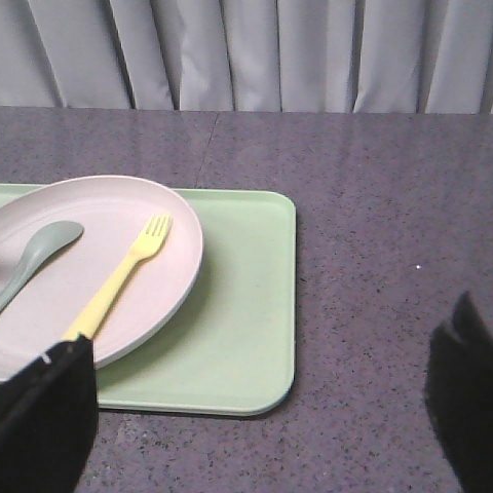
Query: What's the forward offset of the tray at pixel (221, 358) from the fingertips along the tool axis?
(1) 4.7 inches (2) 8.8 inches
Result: (2) 8.8 inches
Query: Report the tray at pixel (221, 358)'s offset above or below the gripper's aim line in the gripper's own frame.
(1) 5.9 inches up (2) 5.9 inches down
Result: (2) 5.9 inches down
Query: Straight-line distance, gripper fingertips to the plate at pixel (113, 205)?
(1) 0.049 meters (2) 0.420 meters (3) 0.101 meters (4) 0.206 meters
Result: (2) 0.420 meters
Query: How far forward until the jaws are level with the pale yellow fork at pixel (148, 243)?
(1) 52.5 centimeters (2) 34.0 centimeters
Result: (2) 34.0 centimeters
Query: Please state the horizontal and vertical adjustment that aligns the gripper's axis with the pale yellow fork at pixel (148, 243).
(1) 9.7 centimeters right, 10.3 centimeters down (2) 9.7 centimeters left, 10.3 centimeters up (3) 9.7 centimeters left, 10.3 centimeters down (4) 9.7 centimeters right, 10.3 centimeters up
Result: (3) 9.7 centimeters left, 10.3 centimeters down
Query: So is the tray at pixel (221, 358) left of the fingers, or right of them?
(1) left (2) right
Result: (1) left
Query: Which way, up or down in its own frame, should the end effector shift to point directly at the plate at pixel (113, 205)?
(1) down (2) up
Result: (1) down
